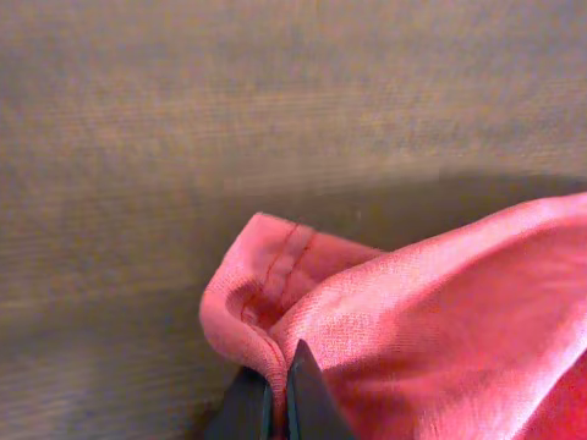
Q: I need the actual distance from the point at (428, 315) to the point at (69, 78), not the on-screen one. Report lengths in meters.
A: roughly 0.149 meters
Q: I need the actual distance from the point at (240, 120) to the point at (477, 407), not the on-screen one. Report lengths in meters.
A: roughly 0.129 meters
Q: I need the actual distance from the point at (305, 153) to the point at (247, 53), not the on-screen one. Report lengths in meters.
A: roughly 0.043 meters
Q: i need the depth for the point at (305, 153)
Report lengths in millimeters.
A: It's about 145 millimeters away.
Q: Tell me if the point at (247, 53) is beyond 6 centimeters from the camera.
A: Yep.
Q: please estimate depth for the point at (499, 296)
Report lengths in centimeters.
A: I'd say 14.7 centimeters.
